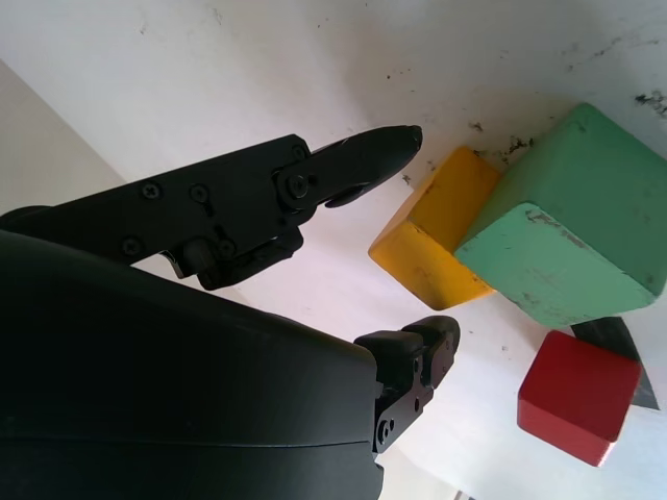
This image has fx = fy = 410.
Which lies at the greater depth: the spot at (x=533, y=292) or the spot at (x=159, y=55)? spot at (x=159, y=55)
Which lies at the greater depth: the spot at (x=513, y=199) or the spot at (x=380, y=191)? spot at (x=380, y=191)
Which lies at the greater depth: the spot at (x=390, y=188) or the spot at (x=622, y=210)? spot at (x=390, y=188)
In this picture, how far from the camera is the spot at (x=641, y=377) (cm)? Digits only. 21.8
